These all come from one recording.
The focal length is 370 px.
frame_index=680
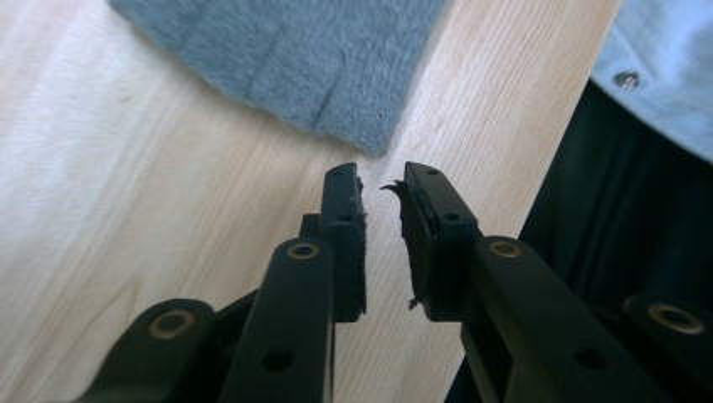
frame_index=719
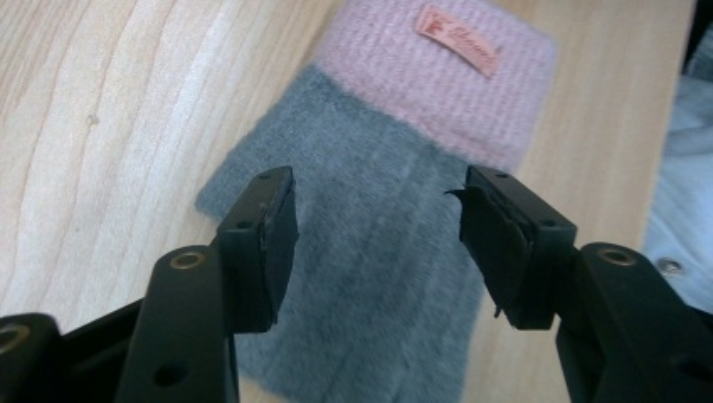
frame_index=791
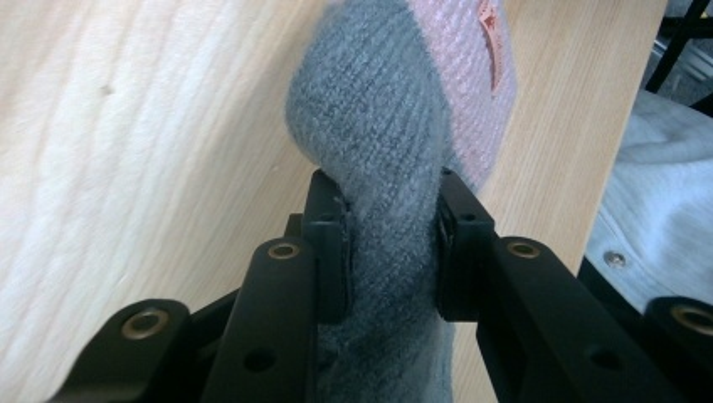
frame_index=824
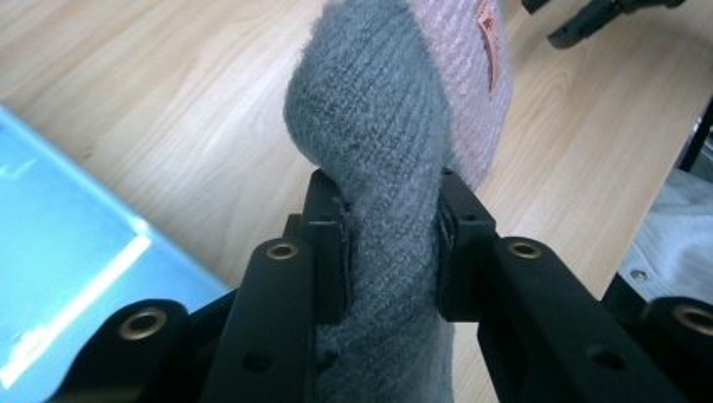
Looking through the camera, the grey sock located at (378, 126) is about 8.5cm away.
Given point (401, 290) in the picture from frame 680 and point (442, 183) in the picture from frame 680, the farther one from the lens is point (401, 290) in the picture from frame 680.
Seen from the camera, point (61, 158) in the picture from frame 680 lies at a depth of 11.1cm.
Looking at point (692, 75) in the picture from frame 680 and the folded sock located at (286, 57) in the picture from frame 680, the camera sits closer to the folded sock located at (286, 57) in the picture from frame 680.
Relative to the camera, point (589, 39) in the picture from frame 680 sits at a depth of 15.8cm.
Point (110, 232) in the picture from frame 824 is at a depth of 23.9cm.
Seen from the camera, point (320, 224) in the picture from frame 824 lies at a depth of 8.1cm.
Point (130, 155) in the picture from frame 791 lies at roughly 14.6cm from the camera.
